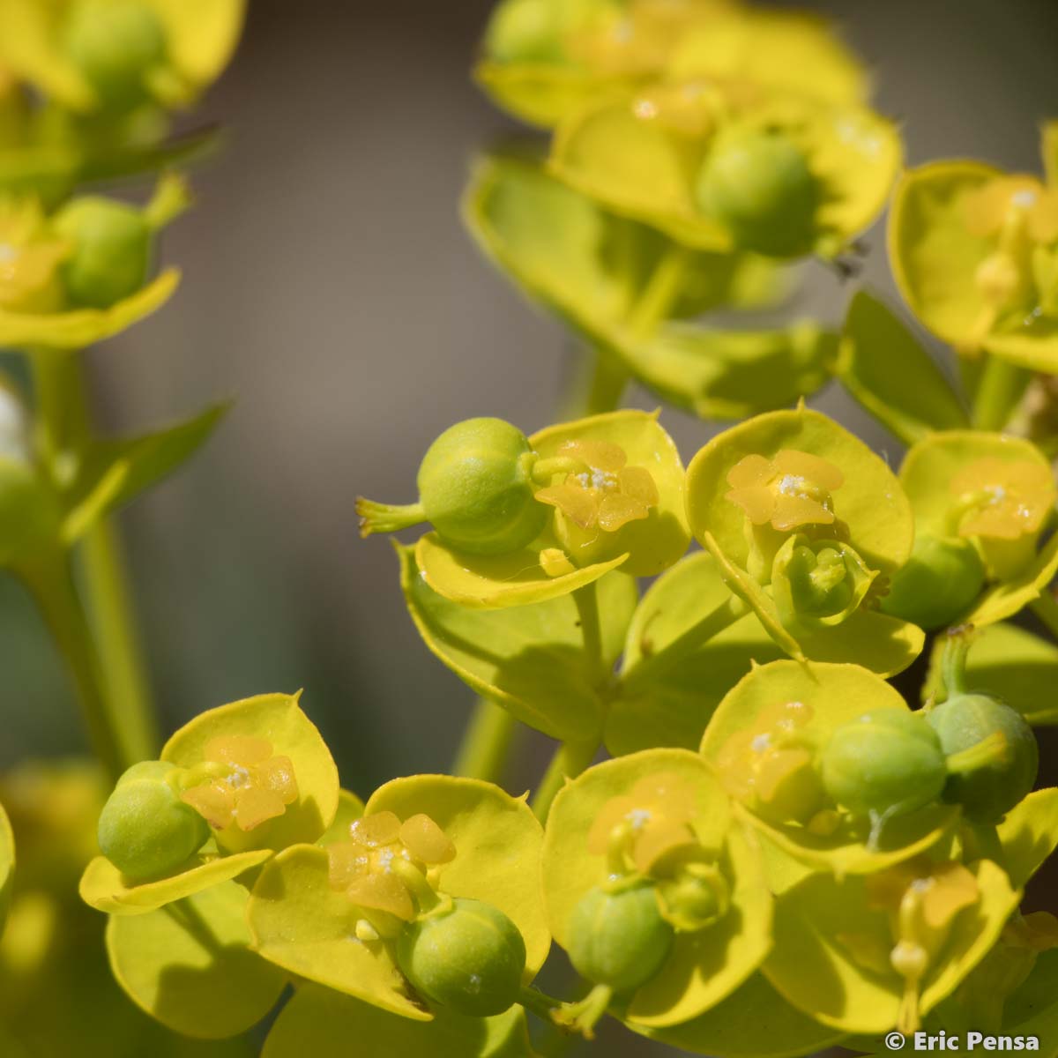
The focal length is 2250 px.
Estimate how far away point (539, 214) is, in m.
0.092
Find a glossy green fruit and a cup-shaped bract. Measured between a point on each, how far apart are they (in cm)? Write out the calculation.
Glossy green fruit: at (481, 488), depth ~ 6.2 cm
Cup-shaped bract: at (732, 166), depth ~ 7.6 cm
Offset across the image ~ 1.4 cm
Depth offset = 7.6 - 6.2 = 1.4 cm
Distance = sqrt(offset across the image**2 + depth offset**2) = sqrt(1.4**2 + 1.4**2) = 2.0 cm
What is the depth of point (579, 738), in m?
0.066
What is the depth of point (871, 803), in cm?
5.7
